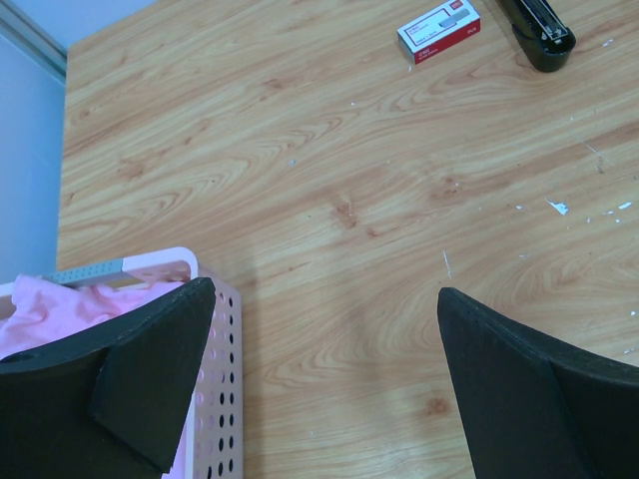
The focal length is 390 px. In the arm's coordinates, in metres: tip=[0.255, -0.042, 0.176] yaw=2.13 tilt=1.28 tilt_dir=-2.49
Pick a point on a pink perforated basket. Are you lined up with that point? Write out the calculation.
Pink perforated basket: pixel (210, 451)
Where the gripper would land, going straight down: (391, 349)
Gap right in the picture ≈ -0.111 m
Gap up in the picture ≈ -0.071 m
Picture right, in the arm's axes = (cos(yaw), sin(yaw)) = (cos(2.13), sin(2.13)) = (-0.531, 0.848)
Picture up, in the arm's axes = (-sin(yaw), cos(yaw)) = (-0.848, -0.531)
Move = gap right · picture right + gap up · picture up = -0.111 · (-0.531, 0.848) + (-0.071) · (-0.848, -0.531) = (0.119, -0.056) m
New position = tip + move = (0.255, -0.042) + (0.119, -0.056) = (0.374, -0.098) m
Distance to move = √(0.119² + (-0.056)²) = 0.132 m
Lined up (within 0.02 m)? 0.132 ≥ 0.02, so no
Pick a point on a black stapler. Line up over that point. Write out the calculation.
Black stapler: pixel (546, 40)
Where the gripper would land, going straight down: (391, 349)
Gap right in the picture ≈ 0.144 m
Gap up in the picture ≈ 0.237 m
Picture right, in the arm's axes = (cos(yaw), sin(yaw)) = (cos(2.13), sin(2.13)) = (-0.531, 0.848)
Picture up, in the arm's axes = (-sin(yaw), cos(yaw)) = (-0.848, -0.531)
Move = gap right · picture right + gap up · picture up = 0.144 · (-0.531, 0.848) + 0.237 · (-0.848, -0.531) = (-0.277, -0.004) m
New position = tip + move = (0.255, -0.042) + (-0.277, -0.004) = (-0.022, -0.046) m
Distance to move = √((-0.277)² + (-0.004)²) = 0.277 m
Already lined up (within 0.02 m)? 0.277 ≥ 0.02, so no
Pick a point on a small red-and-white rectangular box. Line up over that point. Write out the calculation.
Small red-and-white rectangular box: pixel (451, 22)
Where the gripper would land, going straight down: (391, 349)
Gap right in the picture ≈ 0.075 m
Gap up in the picture ≈ 0.293 m
Picture right, in the arm's axes = (cos(yaw), sin(yaw)) = (cos(2.13), sin(2.13)) = (-0.531, 0.848)
Picture up, in the arm's axes = (-sin(yaw), cos(yaw)) = (-0.848, -0.531)
Move = gap right · picture right + gap up · picture up = 0.075 · (-0.531, 0.848) + 0.293 · (-0.848, -0.531) = (-0.288, -0.092) m
New position = tip + move = (0.255, -0.042) + (-0.288, -0.092) = (-0.033, -0.134) m
Distance to move = √((-0.288)² + (-0.092)²) = 0.302 m
Already lined up (within 0.02 m)? 0.302 ≥ 0.02, so no
